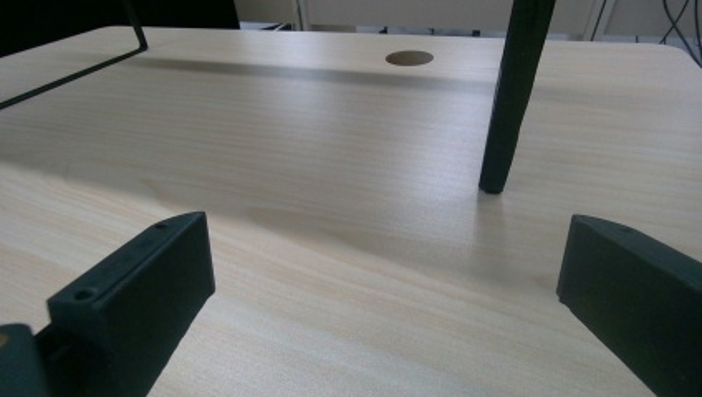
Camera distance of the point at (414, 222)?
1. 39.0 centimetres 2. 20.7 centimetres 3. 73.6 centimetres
2.
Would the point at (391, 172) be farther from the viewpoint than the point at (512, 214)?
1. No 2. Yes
2.
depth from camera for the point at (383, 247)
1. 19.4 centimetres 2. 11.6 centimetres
1.
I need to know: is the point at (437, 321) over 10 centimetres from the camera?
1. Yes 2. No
1.
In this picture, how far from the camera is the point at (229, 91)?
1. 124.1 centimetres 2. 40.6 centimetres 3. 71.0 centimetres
2.
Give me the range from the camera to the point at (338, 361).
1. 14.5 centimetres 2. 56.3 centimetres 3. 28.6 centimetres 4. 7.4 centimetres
1.
